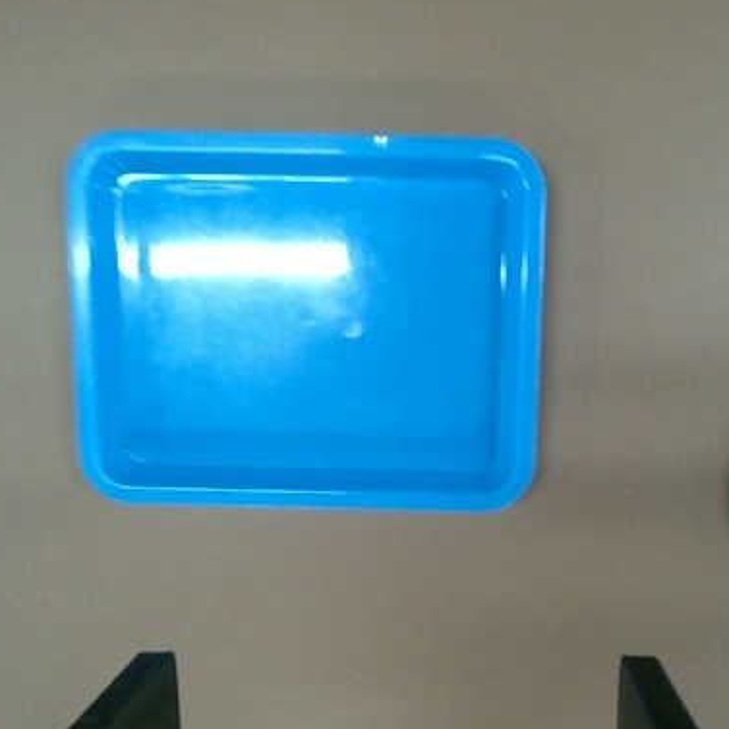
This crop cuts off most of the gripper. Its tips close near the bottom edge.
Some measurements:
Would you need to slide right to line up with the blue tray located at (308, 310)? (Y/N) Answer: N
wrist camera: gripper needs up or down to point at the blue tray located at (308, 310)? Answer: up
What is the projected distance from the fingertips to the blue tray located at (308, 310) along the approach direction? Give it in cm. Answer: 40.4 centimeters
